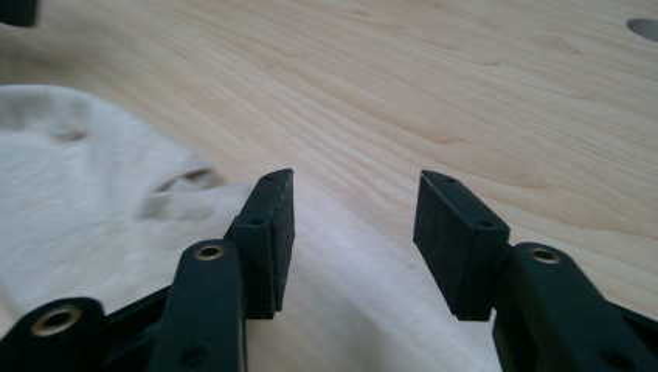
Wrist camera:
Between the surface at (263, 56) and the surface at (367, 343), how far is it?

About 8.0 in

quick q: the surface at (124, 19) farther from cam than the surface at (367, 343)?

Yes

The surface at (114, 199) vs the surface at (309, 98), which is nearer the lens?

The surface at (114, 199)

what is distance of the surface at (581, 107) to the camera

About 8.6 in

